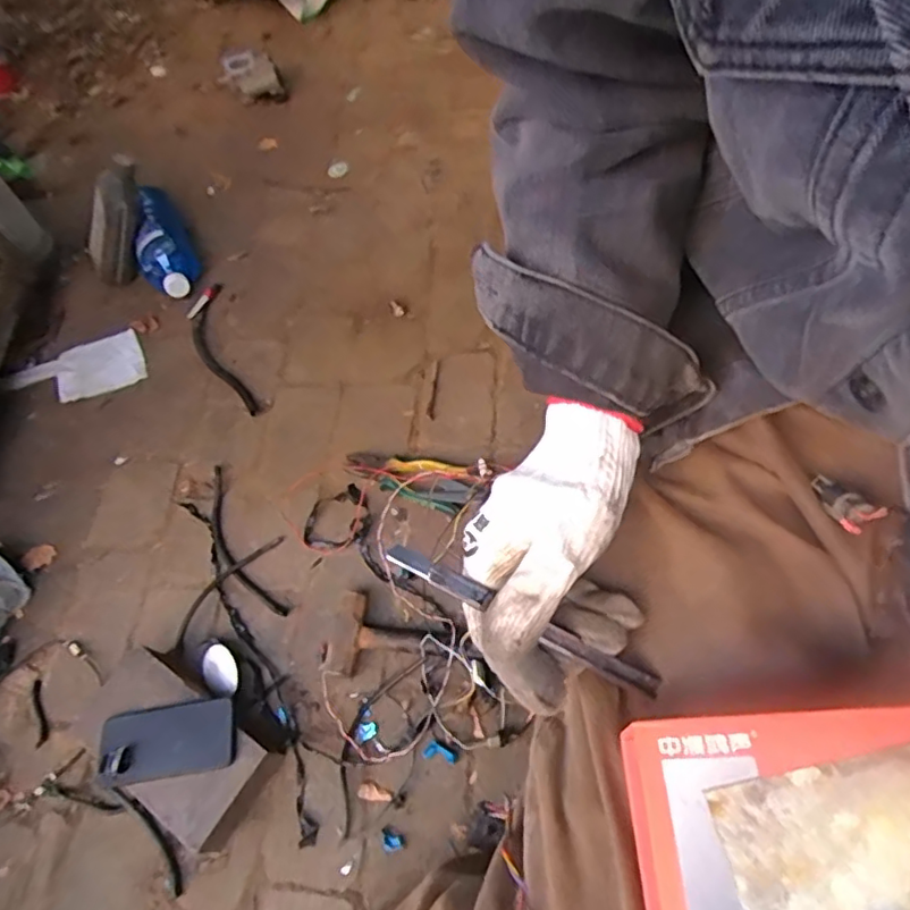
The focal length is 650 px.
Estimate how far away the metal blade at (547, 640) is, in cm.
32.5
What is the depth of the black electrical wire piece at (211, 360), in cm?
107.8
